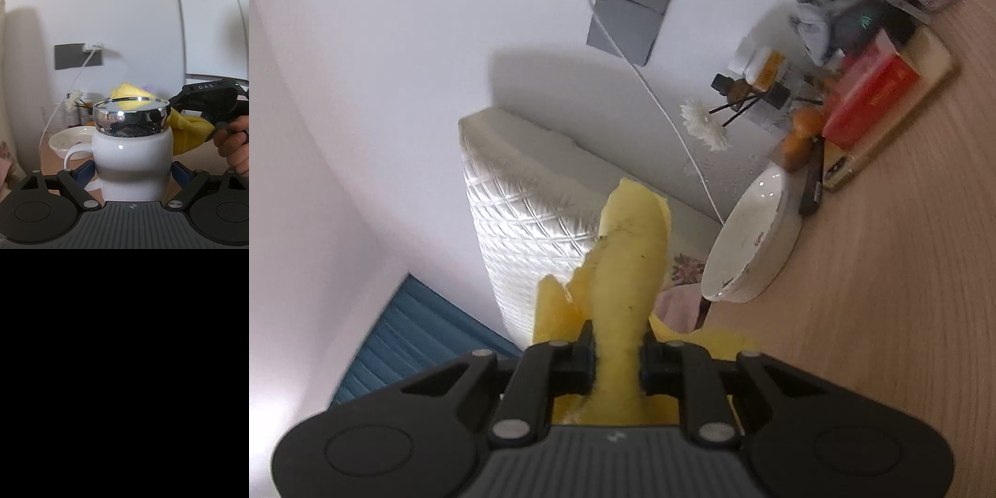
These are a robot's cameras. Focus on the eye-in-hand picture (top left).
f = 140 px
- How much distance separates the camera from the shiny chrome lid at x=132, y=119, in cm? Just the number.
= 9.2
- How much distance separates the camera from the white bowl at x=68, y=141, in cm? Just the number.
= 34.1
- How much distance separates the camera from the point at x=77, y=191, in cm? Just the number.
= 7.1
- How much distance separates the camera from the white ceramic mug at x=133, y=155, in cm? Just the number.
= 9.7
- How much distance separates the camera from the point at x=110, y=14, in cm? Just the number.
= 43.7
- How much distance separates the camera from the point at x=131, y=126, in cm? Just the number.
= 9.4
